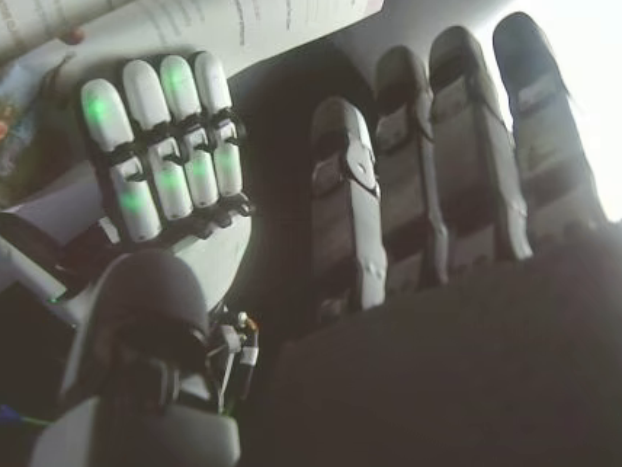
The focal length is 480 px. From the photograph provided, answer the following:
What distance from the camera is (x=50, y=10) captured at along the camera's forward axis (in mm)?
189

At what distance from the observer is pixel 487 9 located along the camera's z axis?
40.4cm

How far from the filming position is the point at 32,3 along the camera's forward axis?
0.182 metres

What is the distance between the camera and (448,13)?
43.4 cm

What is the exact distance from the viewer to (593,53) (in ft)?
1.188

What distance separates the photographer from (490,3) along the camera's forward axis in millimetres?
398

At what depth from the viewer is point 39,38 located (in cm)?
19.7
